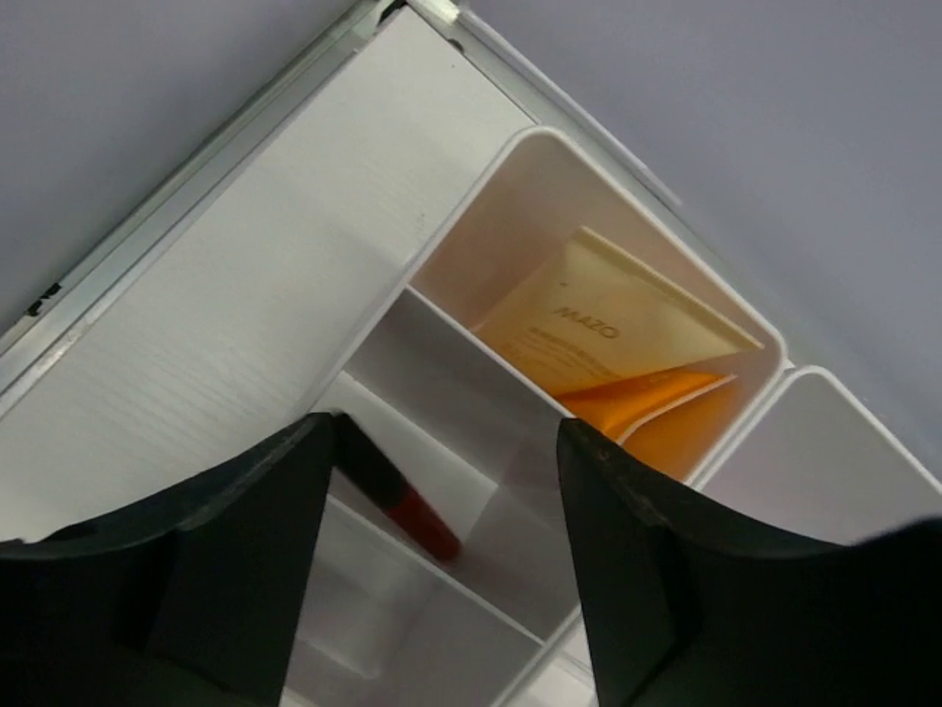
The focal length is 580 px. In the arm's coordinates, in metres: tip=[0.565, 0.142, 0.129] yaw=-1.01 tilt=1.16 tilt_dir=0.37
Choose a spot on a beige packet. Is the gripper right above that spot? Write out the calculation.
Beige packet: pixel (618, 317)
Spot straight below the gripper: (354, 455)
Error right in the picture ≈ 0.034 m
Error up in the picture ≈ 0.026 m
Picture right, in the arm's axes = (cos(yaw), sin(yaw)) = (cos(-1.01), sin(-1.01)) = (0.532, -0.847)
Picture up, in the arm's axes = (-sin(yaw), cos(yaw)) = (0.847, 0.532)
Move = error right · picture right + error up · picture up = 0.034 · (0.532, -0.847) + 0.026 · (0.847, 0.532) = (0.040, -0.015) m
Goal = tip + move = (0.565, 0.142) + (0.040, -0.015) = (0.605, 0.127) m
Length of the move = √(0.040² + (-0.015)²) = 0.043 m
Lined up (within 0.02 m)? 0.043 ≥ 0.02, so no
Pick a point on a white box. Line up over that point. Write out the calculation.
White box: pixel (537, 148)
Spot straight below the gripper: (354, 455)
Error right in the picture ≈ 0.010 m
Error up in the picture ≈ 0.065 m
Picture right, in the arm's axes = (cos(yaw), sin(yaw)) = (cos(-1.01), sin(-1.01)) = (0.532, -0.847)
Picture up, in the arm's axes = (-sin(yaw), cos(yaw)) = (0.847, 0.532)
Move = error right · picture right + error up · picture up = 0.010 · (0.532, -0.847) + 0.065 · (0.847, 0.532) = (0.060, 0.026) m
Goal = tip + move = (0.565, 0.142) + (0.060, 0.026) = (0.625, 0.168) m
Length of the move = √(0.060² + 0.026²) = 0.065 m
Lined up before the move (within 0.02 m)? 0.065 ≥ 0.02, so no
